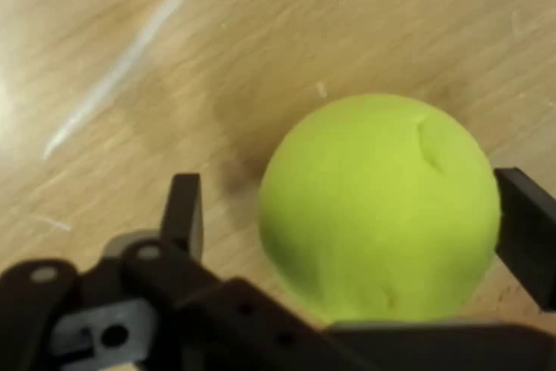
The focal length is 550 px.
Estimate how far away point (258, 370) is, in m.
0.077
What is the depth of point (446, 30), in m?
0.149
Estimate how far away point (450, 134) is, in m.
0.132
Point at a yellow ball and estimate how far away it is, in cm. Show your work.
Pixel: (378, 207)
Edge pixels: (257, 208), (501, 206)
Size in the image = sqrt((501 - 257)^2 + (208 - 206)^2) = 244 px
Actual size: about 5.9 cm
Depth = focal length * actual size / size in the image = 550 * 5.9 / 244 = 13.3 cm
